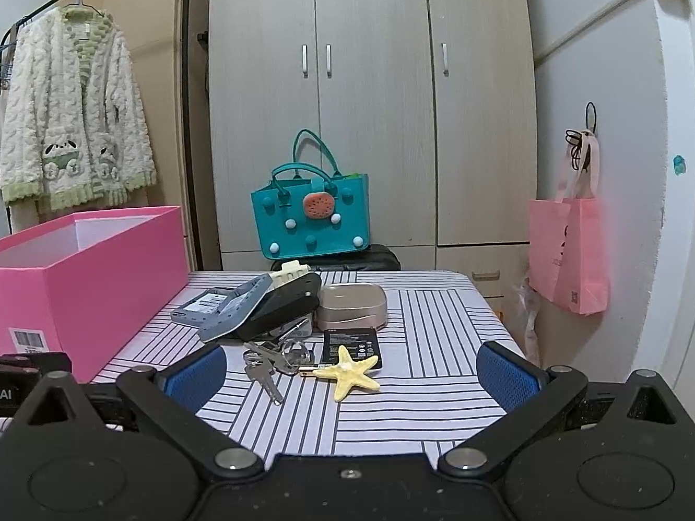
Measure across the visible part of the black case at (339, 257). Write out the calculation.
Physical span ~ 24.4 cm
Edges: (308, 257), (396, 257)
Span in the image = 396 - 308 = 88 px
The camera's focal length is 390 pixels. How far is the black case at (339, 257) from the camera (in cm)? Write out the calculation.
Depth = focal length * physical span / span in the image = 390 * 24.4 / 88 = 108.1 cm
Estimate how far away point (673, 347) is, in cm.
59.6
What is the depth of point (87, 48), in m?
0.910
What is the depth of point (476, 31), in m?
1.053
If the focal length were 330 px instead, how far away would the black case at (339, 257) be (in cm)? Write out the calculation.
Depth = focal length * physical span / span in the image = 330 * 24.4 / 88 = 91.5 cm
